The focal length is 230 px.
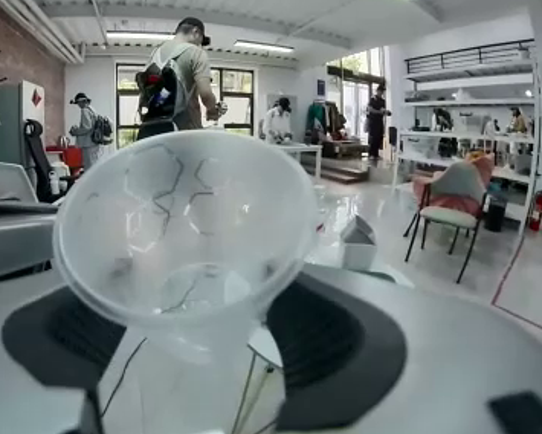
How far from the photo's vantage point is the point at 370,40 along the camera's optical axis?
3.72m

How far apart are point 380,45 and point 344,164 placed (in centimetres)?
256.6

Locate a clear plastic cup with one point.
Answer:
(187,228)

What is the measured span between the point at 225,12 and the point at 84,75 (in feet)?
10.65

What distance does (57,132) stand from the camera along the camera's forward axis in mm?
2896

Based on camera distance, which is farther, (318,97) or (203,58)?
(318,97)

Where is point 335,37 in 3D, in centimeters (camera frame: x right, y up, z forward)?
(150.2, 332.5, 373.8)

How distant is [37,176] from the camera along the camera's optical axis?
1329 millimetres

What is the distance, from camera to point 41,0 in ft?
3.50

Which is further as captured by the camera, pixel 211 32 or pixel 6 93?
pixel 211 32

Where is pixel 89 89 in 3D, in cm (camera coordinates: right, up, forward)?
(-363.7, 246.5, 317.9)

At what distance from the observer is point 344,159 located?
5.66 m

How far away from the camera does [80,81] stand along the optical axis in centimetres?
301.0

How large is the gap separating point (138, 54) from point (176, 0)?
203.5cm

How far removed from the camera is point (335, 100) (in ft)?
18.69

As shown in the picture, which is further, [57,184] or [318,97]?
[318,97]

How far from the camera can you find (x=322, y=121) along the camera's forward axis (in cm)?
578.4

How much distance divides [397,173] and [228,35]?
3.92 metres
